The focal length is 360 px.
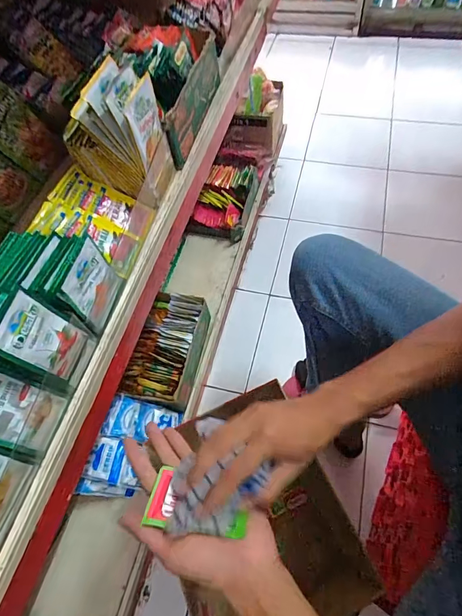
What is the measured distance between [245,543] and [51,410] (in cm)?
23.6

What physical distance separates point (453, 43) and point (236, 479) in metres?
2.022

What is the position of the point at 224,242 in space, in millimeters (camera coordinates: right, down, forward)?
(-17, -191, 1052)

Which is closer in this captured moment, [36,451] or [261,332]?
[36,451]

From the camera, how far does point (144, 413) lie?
2.447 ft

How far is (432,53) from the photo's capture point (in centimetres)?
158.1

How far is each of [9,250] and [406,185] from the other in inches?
49.75

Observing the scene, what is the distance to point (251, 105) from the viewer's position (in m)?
1.128

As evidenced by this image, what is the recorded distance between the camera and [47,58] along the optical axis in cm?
70.9

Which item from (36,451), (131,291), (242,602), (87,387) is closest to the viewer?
(242,602)

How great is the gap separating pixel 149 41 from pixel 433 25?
156.5 cm

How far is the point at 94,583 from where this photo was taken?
65.8cm

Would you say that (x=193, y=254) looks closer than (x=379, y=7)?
Yes

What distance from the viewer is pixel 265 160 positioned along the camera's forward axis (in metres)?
1.155

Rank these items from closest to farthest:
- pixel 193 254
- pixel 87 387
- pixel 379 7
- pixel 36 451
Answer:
pixel 36 451, pixel 87 387, pixel 193 254, pixel 379 7

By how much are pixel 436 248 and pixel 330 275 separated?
0.772 m

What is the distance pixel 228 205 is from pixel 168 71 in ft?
1.617

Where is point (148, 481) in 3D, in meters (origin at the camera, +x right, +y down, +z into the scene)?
(-0.083, 0.177, 0.371)

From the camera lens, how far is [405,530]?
1.686ft

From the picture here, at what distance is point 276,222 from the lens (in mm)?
1165

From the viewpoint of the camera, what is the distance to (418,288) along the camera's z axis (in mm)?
454

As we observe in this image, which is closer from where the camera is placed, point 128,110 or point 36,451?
point 36,451

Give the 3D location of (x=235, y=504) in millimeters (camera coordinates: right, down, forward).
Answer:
(5, 181, 332)
